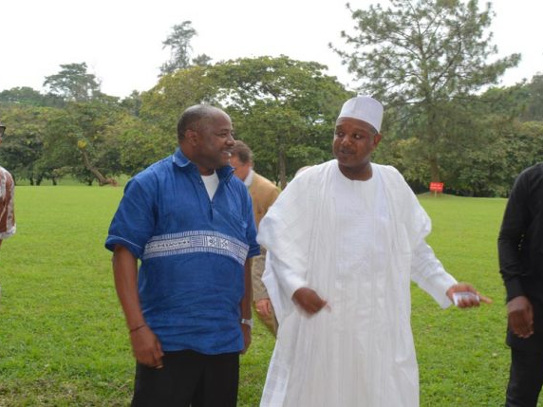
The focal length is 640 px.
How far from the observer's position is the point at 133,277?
107 inches

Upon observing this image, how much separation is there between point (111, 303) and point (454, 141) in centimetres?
3351

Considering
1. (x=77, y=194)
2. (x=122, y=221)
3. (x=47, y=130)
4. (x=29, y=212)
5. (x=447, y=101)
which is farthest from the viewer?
(x=47, y=130)

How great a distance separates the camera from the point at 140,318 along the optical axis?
267cm

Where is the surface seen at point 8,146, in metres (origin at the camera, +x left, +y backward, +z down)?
(21.57, -51.84, -4.66)

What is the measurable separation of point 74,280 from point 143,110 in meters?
31.4

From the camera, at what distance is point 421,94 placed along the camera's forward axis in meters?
38.1

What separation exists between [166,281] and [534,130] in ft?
153

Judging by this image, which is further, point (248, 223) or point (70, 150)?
point (70, 150)

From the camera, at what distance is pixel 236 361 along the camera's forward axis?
3.00m

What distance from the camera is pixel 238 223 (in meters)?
3.05

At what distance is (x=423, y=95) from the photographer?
38.0 m

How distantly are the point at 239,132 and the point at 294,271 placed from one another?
33.5 metres

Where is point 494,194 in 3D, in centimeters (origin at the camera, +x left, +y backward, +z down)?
(-1554, -4446, -60)

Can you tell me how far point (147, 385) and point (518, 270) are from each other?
218 centimetres

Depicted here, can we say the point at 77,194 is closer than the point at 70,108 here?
Yes

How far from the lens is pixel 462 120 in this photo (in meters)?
37.7

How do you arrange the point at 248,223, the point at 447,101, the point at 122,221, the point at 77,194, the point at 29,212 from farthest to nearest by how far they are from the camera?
the point at 447,101 → the point at 77,194 → the point at 29,212 → the point at 248,223 → the point at 122,221

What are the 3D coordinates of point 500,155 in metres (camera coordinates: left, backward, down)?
(-14.97, -41.58, -3.16)

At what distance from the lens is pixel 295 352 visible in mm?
3183

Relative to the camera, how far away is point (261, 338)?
21.3ft

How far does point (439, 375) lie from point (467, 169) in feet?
132
